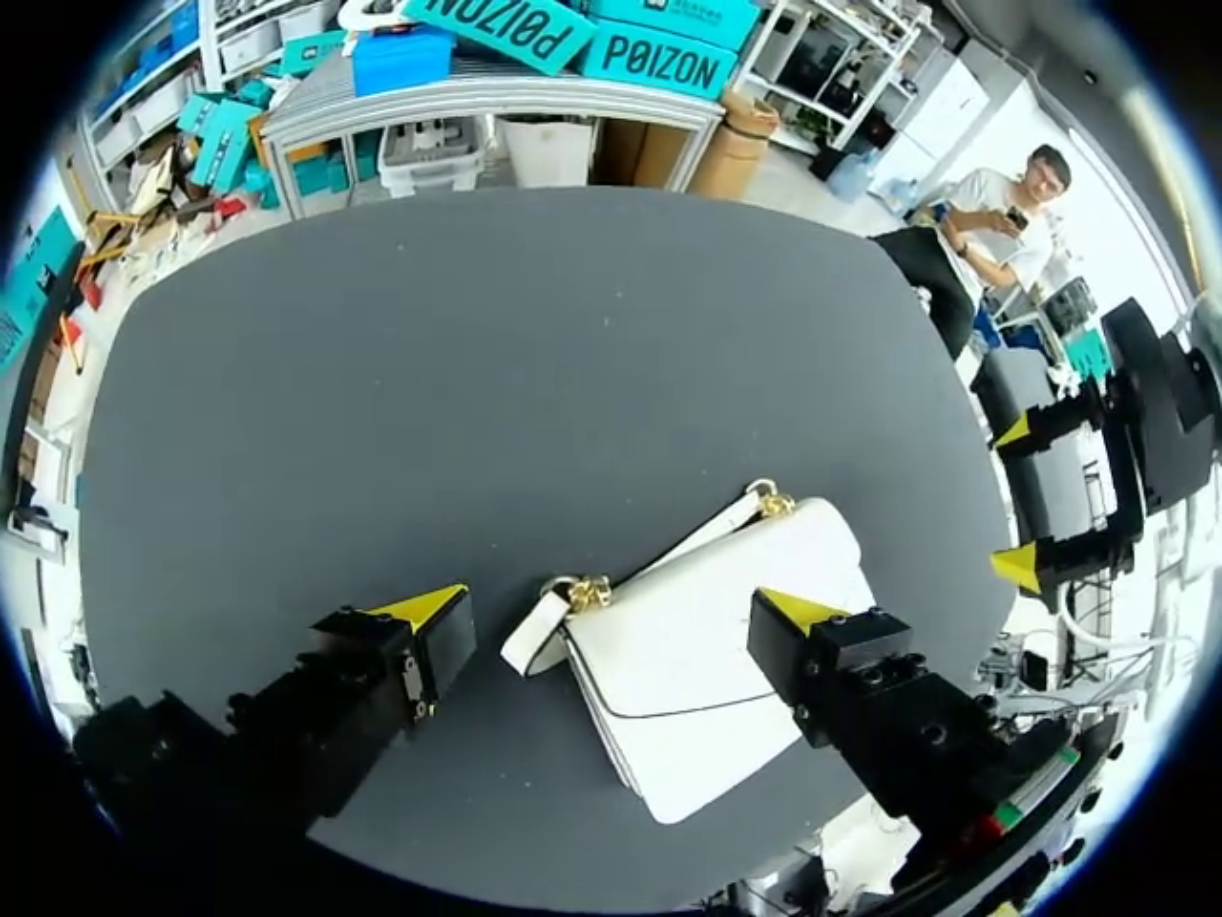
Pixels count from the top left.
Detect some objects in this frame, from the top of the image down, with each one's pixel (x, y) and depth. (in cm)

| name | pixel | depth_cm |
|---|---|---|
| white bin | [543, 153] | 96.9 |
| teal box | [363, 155] | 97.5 |
| white bin | [411, 161] | 79.0 |
| white leather handbag | [669, 681] | 17.6 |

